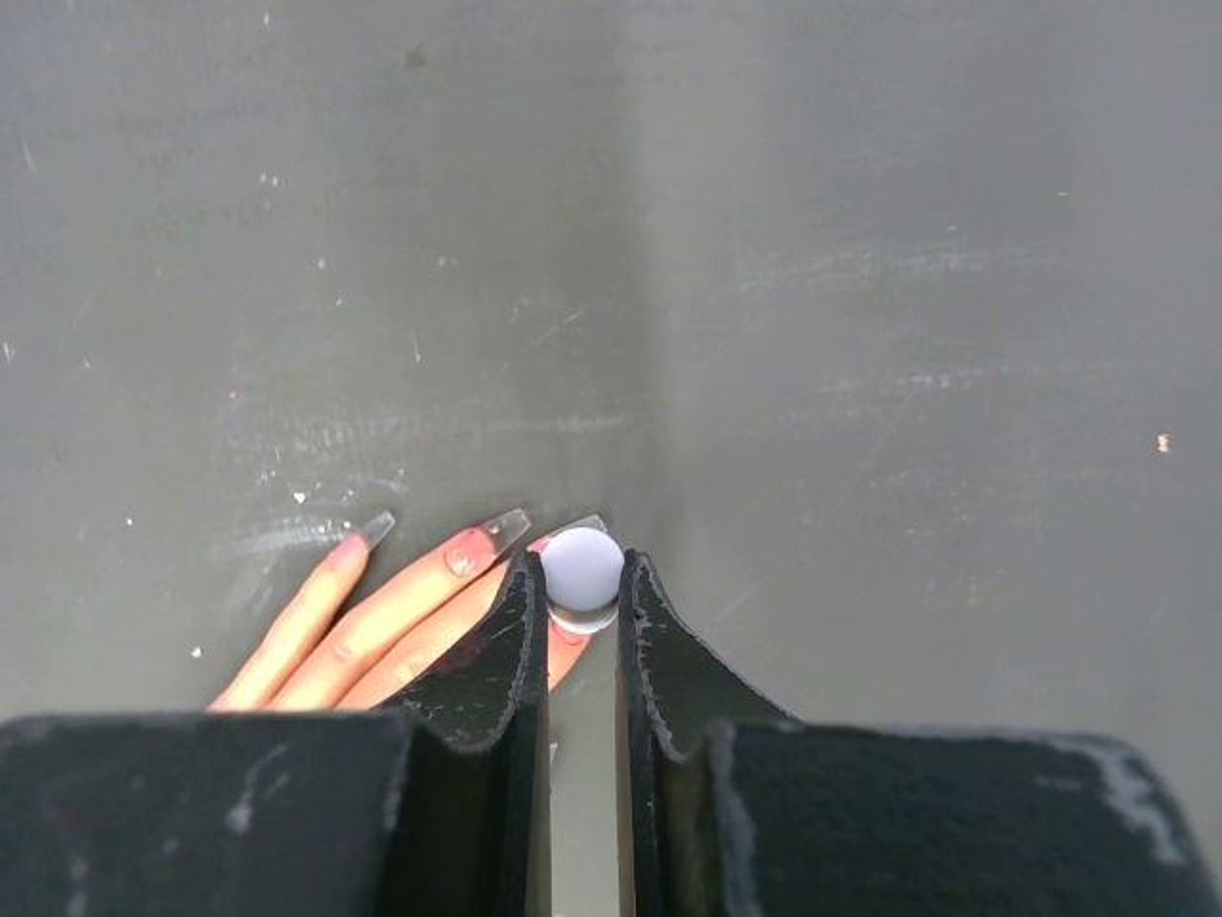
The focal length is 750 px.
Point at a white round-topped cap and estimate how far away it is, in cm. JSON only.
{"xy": [583, 558], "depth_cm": 13.0}
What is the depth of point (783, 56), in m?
0.168
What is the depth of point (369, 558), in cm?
20.3
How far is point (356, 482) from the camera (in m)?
0.202
